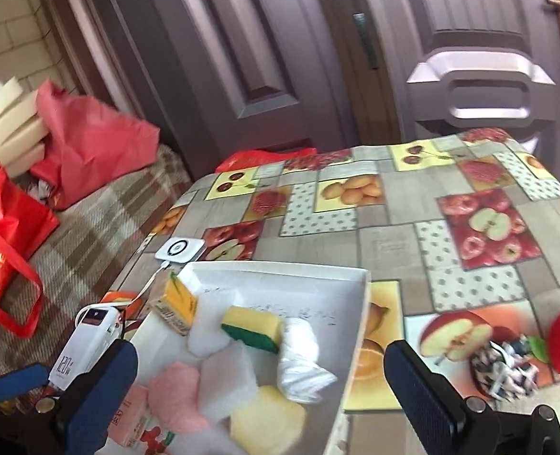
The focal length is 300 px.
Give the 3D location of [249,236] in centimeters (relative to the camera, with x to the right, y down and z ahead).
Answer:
(-5.1, 1.4, 48.8)

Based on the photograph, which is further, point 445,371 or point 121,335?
point 121,335

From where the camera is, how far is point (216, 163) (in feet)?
3.315

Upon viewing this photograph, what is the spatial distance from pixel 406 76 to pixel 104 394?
90.4cm

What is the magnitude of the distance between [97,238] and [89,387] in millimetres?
616

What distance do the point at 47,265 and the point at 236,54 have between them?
0.769 m

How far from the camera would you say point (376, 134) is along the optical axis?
0.711 meters

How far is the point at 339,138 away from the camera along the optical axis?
34.15 inches

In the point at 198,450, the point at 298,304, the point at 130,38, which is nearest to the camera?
the point at 198,450

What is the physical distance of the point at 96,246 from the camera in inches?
22.32

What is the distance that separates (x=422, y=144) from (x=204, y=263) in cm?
51.4

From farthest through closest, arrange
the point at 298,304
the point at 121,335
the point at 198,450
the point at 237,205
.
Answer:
the point at 237,205 > the point at 121,335 > the point at 298,304 > the point at 198,450

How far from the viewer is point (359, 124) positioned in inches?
27.87

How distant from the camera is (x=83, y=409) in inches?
2.27

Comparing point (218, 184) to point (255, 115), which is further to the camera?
point (255, 115)

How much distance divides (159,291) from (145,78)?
0.695 meters

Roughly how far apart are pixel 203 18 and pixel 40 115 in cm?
55.6

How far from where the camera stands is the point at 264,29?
0.716 m

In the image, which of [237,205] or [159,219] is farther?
[159,219]

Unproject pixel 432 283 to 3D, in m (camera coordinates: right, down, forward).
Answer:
(0.178, 0.061, 0.304)

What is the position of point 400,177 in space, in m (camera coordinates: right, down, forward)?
(0.220, -0.095, 0.502)

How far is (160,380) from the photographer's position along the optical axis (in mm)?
246

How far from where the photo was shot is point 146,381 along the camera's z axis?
0.962 ft
